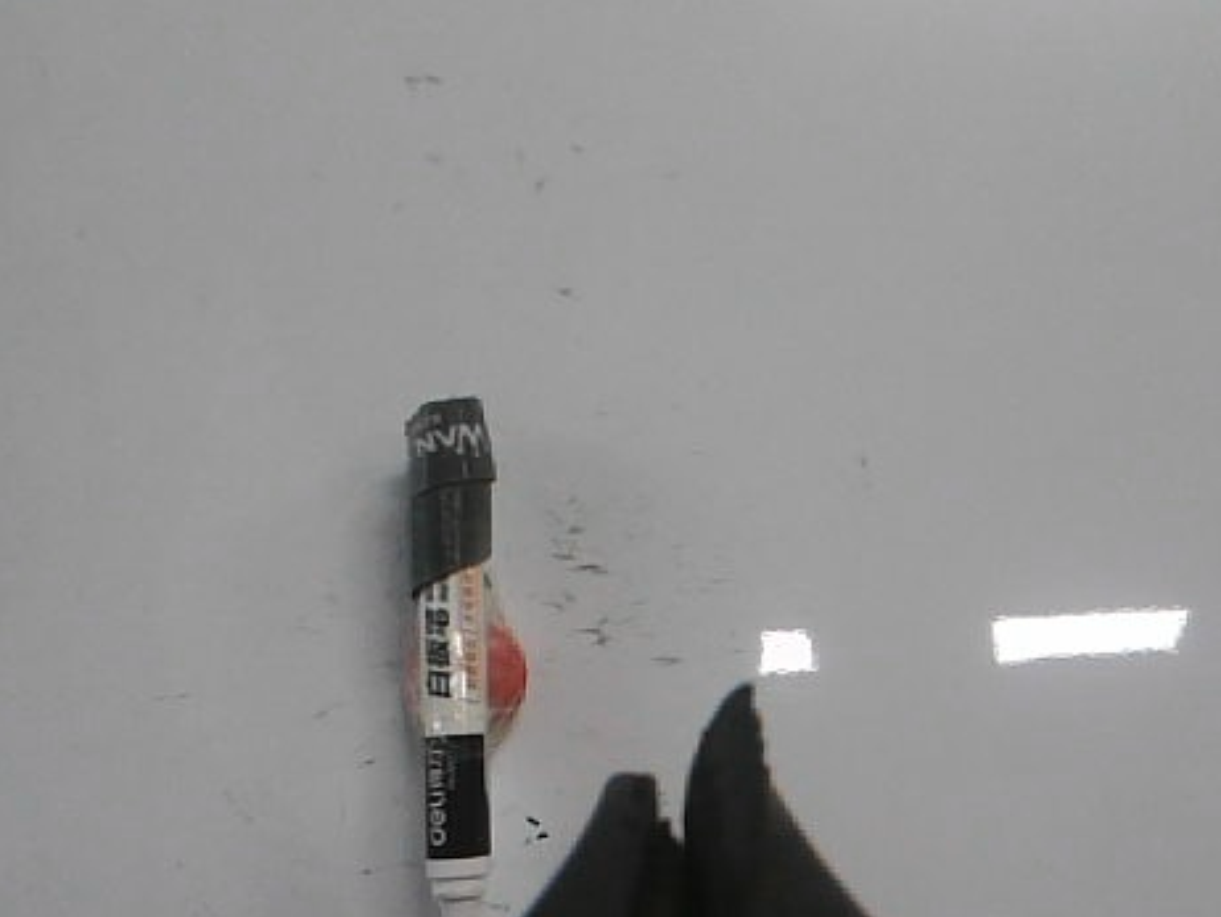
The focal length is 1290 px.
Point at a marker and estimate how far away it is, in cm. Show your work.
Pixel: (447, 540)
Edges: (408, 691), (487, 691)
Apparent size = 487 − 408 = 79 px
Actual size ≈ 1.9 cm
Depth = focal length × actual size ÷ apparent size = 1290 × 1.9 ÷ 79 = 31.0 cm
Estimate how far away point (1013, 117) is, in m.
0.358
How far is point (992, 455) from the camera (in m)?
0.342
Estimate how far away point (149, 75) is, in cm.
35.0
